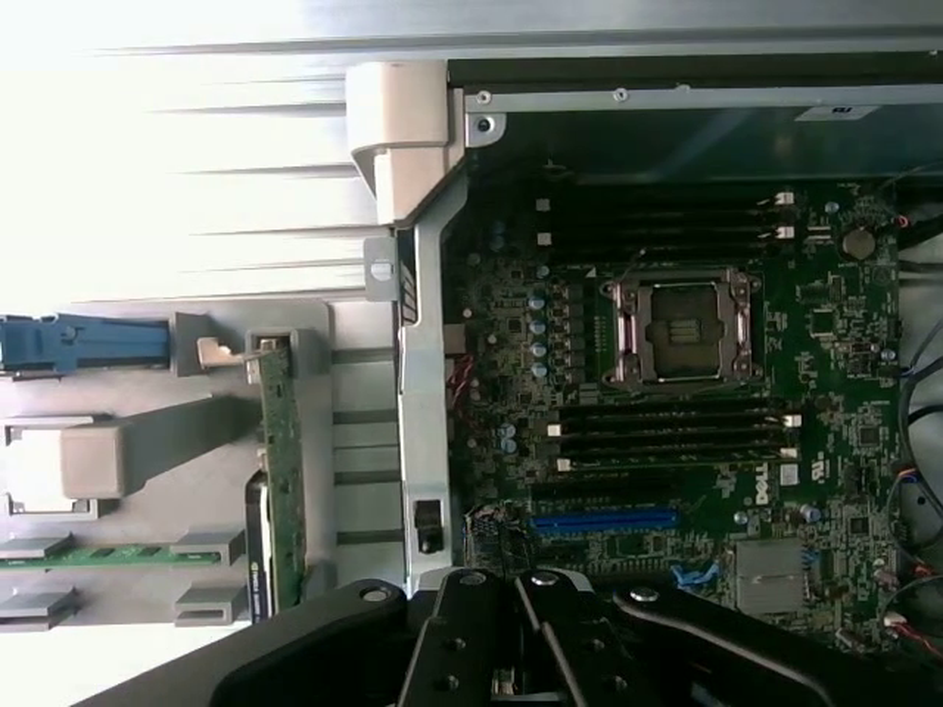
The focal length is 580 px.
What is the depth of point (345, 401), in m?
0.377
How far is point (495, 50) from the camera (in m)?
0.371
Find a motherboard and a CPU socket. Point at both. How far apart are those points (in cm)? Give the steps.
Motherboard: pixel (672, 354), depth ≈ 35.9 cm
CPU socket: pixel (682, 320), depth ≈ 35.9 cm
Difference in the image plane ≈ 2.2 cm
Depth difference = 35.9 - 35.9 = 0.0 cm
Straight-line distance = sqrt(difference in the image plane^2 + depth difference^2) = sqrt(2.2^2 + 0.0^2) = 2.2 cm
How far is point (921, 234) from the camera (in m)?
0.376
